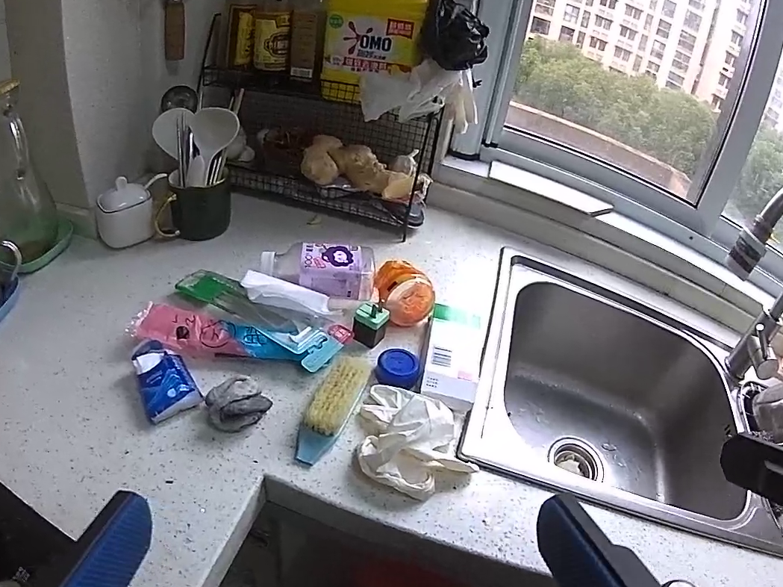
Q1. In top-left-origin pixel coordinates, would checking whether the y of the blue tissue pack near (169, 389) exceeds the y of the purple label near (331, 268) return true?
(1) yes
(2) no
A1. 1

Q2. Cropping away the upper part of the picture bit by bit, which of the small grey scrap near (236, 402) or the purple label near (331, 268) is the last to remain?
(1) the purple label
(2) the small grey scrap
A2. 2

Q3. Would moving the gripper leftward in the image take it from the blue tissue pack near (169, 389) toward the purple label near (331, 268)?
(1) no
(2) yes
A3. 1

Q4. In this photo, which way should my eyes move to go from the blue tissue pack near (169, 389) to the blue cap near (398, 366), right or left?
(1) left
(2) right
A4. 2

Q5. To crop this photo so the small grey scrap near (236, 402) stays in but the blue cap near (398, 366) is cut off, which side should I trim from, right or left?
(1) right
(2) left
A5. 1

